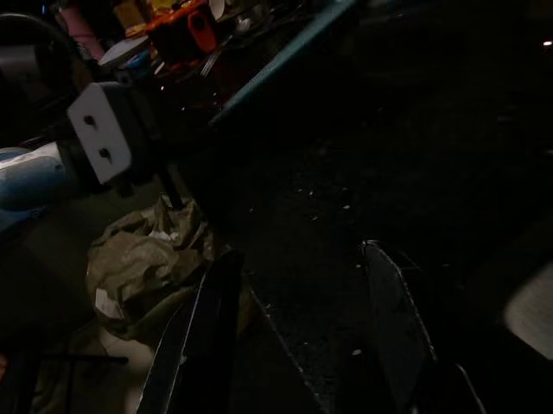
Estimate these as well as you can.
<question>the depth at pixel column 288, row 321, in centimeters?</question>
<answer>Maybe 19.7 centimeters.</answer>
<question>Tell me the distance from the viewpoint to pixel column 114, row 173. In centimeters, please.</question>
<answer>Somewhere near 23.8 centimeters.</answer>
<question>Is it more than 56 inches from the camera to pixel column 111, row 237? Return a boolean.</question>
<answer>false</answer>
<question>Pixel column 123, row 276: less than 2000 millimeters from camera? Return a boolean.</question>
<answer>true</answer>
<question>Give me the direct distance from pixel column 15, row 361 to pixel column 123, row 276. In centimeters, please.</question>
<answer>My estimate is 29.1 centimeters.</answer>
